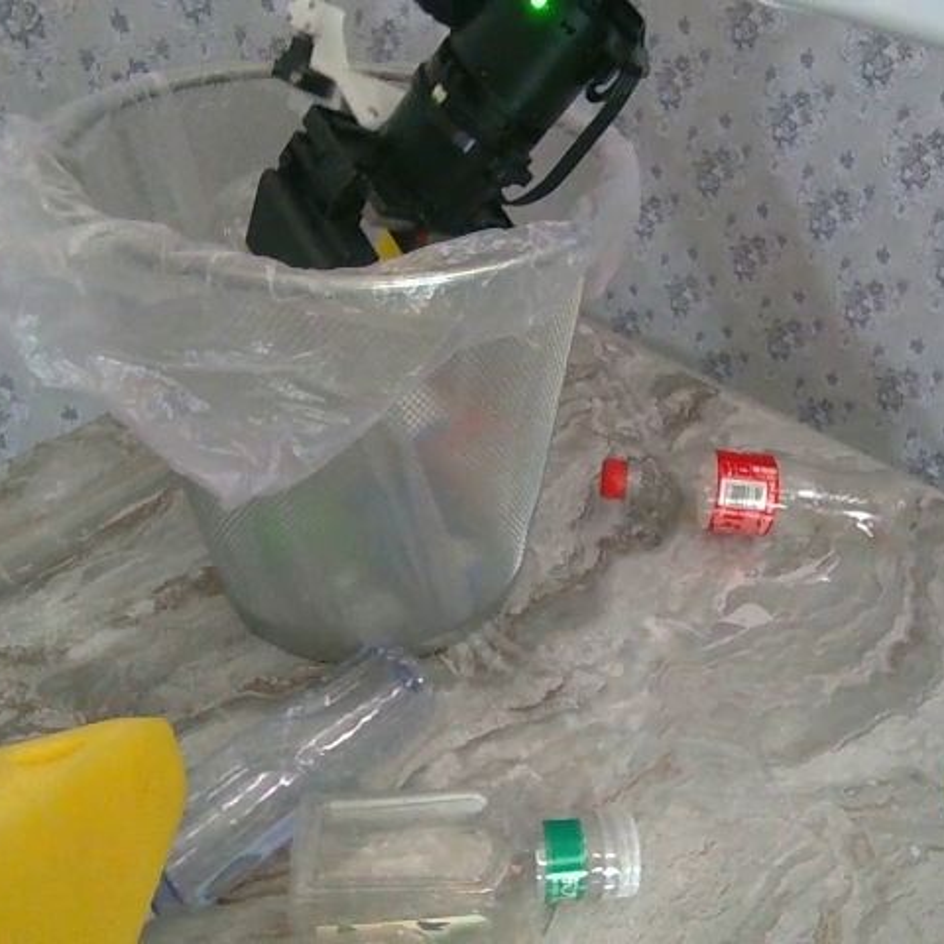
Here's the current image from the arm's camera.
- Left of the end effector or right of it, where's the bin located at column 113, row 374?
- left
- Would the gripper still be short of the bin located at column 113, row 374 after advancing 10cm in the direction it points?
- yes
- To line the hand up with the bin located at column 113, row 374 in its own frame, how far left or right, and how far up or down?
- 17.3cm left; 2.1cm down
